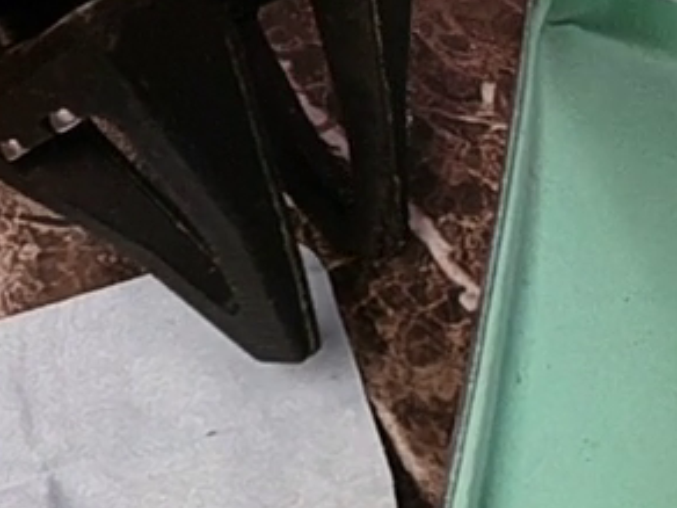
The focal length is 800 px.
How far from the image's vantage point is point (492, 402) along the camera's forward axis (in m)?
0.149

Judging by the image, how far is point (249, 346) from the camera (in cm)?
15.1

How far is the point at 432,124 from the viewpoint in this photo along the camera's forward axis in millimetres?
195

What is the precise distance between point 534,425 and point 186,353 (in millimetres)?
75

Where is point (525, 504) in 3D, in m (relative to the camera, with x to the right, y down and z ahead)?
(0.037, 0.048, 0.148)

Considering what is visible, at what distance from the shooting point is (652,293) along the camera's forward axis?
0.170 m

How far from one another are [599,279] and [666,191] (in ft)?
0.106

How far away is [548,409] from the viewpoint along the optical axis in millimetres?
157

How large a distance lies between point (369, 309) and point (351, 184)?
2.7 centimetres

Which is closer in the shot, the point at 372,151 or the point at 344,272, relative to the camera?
the point at 372,151

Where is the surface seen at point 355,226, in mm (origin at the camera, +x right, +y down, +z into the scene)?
(4, -6, 166)

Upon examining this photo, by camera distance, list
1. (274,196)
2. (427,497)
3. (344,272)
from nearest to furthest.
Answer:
(274,196) → (427,497) → (344,272)

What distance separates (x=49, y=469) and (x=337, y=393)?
6.3cm

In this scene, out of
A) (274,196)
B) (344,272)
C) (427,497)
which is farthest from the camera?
(344,272)

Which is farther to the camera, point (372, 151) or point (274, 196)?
point (372, 151)

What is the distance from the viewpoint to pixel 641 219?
17.9cm

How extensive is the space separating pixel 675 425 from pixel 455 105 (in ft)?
0.308

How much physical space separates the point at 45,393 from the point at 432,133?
0.109m

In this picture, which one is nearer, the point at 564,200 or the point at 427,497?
the point at 427,497

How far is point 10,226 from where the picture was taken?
183 millimetres

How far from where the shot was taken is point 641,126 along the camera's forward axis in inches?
7.56

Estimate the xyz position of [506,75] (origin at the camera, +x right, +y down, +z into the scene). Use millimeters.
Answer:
(44, -47, 203)

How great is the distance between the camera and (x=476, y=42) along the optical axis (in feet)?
0.684
